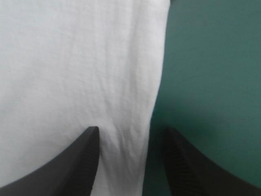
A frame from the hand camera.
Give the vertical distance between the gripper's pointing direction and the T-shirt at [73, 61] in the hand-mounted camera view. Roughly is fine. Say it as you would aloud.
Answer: five centimetres up
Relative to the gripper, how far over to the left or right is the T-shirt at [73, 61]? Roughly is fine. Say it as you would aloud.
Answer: three centimetres to the left
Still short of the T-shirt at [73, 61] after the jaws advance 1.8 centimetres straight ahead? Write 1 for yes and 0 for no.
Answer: 0
